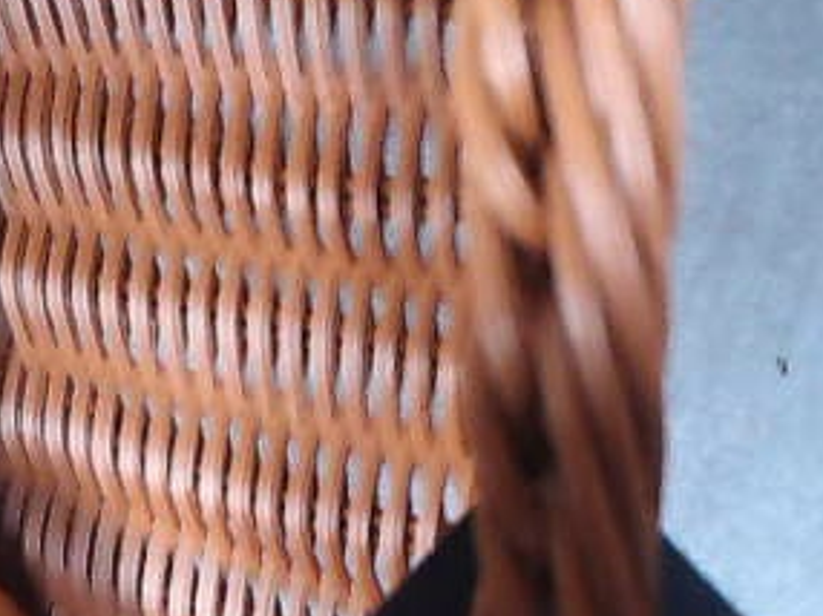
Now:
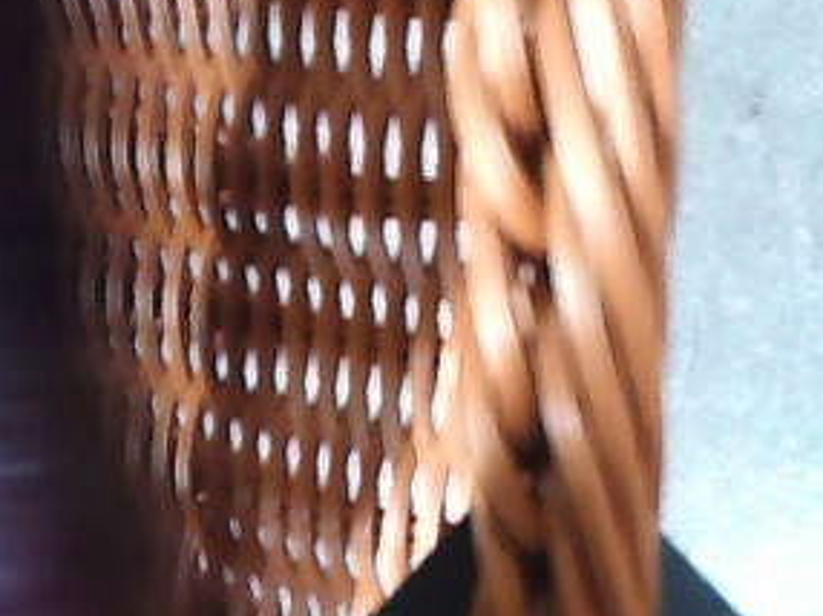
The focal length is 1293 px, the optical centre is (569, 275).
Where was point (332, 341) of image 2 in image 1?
moved
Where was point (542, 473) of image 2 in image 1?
moved
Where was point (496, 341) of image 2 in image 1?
moved
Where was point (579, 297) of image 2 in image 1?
moved
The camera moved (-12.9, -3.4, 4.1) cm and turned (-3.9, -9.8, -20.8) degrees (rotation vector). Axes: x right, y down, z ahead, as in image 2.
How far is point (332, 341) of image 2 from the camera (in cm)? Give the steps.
Match in image 1: it moved, so can't triangulate
Estimated depth ≈ 18.6 cm
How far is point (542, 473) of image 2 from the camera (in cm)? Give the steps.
Match in image 1: it moved, so can't triangulate
Estimated depth ≈ 9.0 cm
